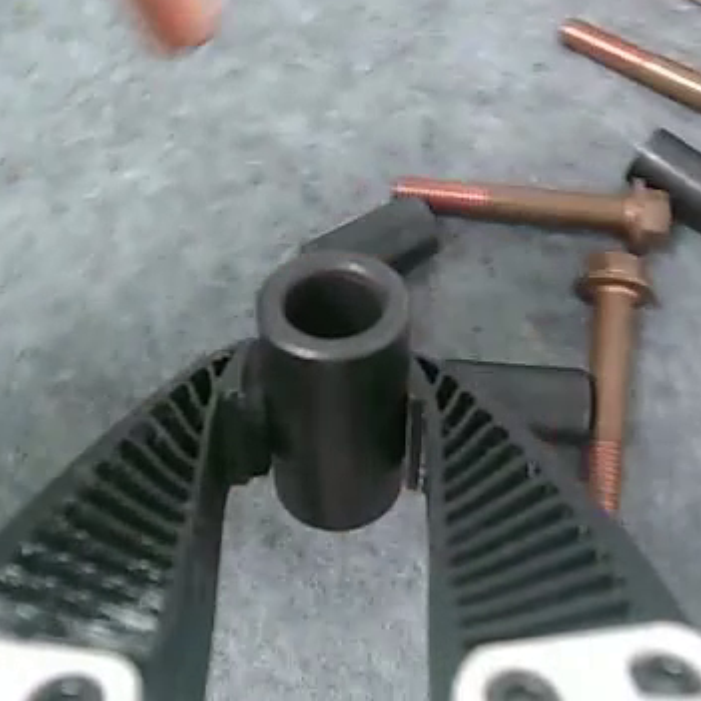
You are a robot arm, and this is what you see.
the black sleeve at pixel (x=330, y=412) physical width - 22mm
